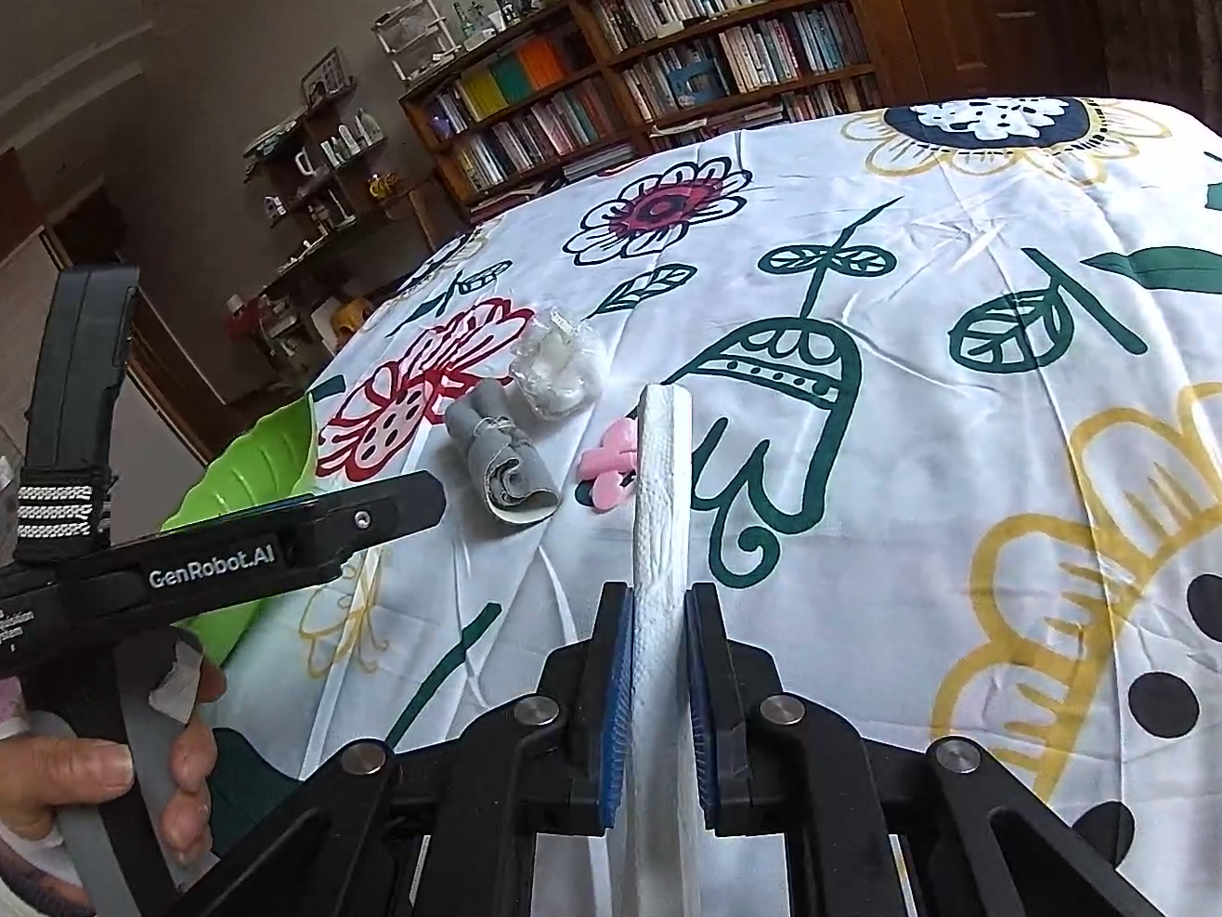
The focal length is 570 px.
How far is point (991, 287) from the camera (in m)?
0.20
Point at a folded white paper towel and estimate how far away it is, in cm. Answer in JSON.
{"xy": [660, 482], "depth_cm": 13.2}
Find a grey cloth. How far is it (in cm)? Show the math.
Position in the image: (502, 464)
Opposite edges: (469, 475), (531, 440)
Apparent size = √((531 − 469)² + (475 − 440)²) = 71 px
Physical size ≈ 2.8 cm
Distance from the camera = focal length × physical size ÷ apparent size = 570 × 2.8 ÷ 71 = 22.5 cm
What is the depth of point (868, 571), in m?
0.14
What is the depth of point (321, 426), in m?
0.38
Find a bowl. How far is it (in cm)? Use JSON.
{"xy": [251, 464], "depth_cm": 33.2}
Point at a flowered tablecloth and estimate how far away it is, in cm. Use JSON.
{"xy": [984, 373], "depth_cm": 17.1}
